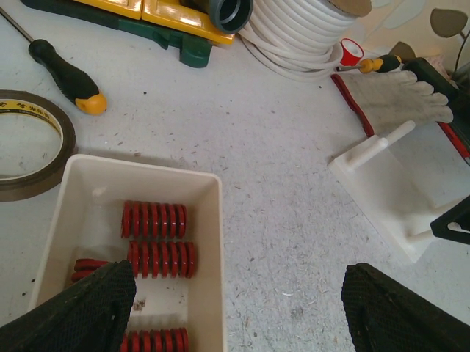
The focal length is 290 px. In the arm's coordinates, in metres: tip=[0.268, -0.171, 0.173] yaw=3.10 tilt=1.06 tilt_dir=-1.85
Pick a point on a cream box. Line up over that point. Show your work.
Cream box: at (213, 220)
Going straight down, the gripper lands at: (163, 325)
Gap right in the picture ~ 0.019 m
Gap up in the picture ~ 0.069 m
Picture right, in the arm's axes = (cos(yaw), sin(yaw)) = (cos(3.10), sin(3.10)) = (-0.999, 0.042)
Picture up, in the arm's axes = (-sin(yaw), cos(yaw)) = (-0.042, -0.999)
Move = gap right * picture right + gap up * picture up = 0.019 * (-0.999, 0.042) + 0.069 * (-0.042, -0.999) = (-0.022, -0.068) m
New position = tip + move = (0.268, -0.171) + (-0.022, -0.068) = (0.246, -0.239) m
Length of the move = sqrt((-0.022)**2 + (-0.068)**2) = 0.071 m
Lined up before the move (within 0.02 m)? 0.071 >= 0.02, so no
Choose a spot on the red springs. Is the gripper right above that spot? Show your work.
Red springs: at (160, 258)
Going straight down, the gripper lands at: (163, 325)
Gap right in the picture ~ -0.013 m
Gap up in the picture ~ 0.045 m
Picture right, in the arm's axes = (cos(yaw), sin(yaw)) = (cos(3.10), sin(3.10)) = (-0.999, 0.042)
Picture up, in the arm's axes = (-sin(yaw), cos(yaw)) = (-0.042, -0.999)
Move = gap right * picture right + gap up * picture up = -0.013 * (-0.999, 0.042) + 0.045 * (-0.042, -0.999) = (0.011, -0.046) m
New position = tip + move = (0.268, -0.171) + (0.011, -0.046) = (0.279, -0.217) m
Length of the move = sqrt(0.011**2 + (-0.046)**2) = 0.047 m
Lined up (within 0.02 m)? 0.047 >= 0.02, so no
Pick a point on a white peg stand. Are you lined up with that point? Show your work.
White peg stand: at (411, 190)
Going straight down, the gripper lands at: (163, 325)
Gap right in the picture ~ 0.341 m
Gap up in the picture ~ 0.194 m
Picture right, in the arm's axes = (cos(yaw), sin(yaw)) = (cos(3.10), sin(3.10)) = (-0.999, 0.042)
Picture up, in the arm's axes = (-sin(yaw), cos(yaw)) = (-0.042, -0.999)
Move = gap right * picture right + gap up * picture up = 0.341 * (-0.999, 0.042) + 0.194 * (-0.042, -0.999) = (-0.349, -0.179) m
New position = tip + move = (0.268, -0.171) + (-0.349, -0.179) = (-0.081, -0.350) m
Length of the move = sqrt((-0.349)**2 + (-0.179)**2) = 0.392 m
Lined up (within 0.02 m)? 0.392 >= 0.02, so no
